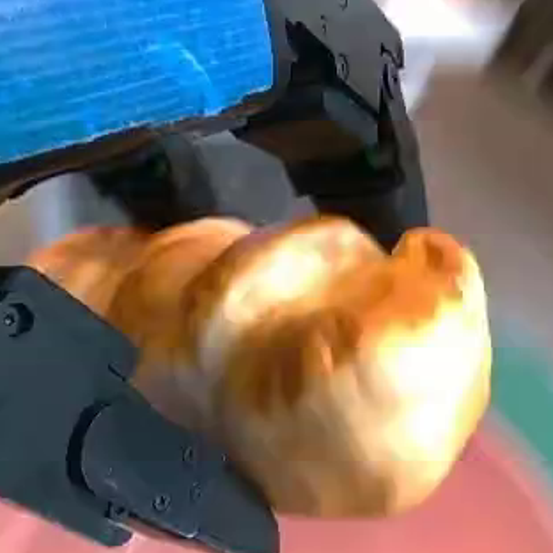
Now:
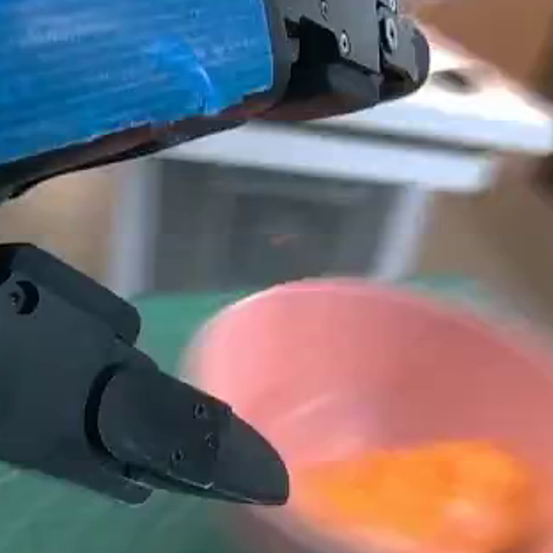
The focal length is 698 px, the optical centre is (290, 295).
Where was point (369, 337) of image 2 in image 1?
hidden
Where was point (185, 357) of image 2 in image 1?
hidden
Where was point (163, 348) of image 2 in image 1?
hidden
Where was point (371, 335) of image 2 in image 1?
hidden
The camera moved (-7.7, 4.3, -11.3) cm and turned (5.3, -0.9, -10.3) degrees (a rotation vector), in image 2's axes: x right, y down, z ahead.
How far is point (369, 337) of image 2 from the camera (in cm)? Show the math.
In image 1: hidden, so can't triangulate
Depth ≈ 36.9 cm
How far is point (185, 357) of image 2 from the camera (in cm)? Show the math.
In image 1: hidden, so can't triangulate
Depth ≈ 45.4 cm
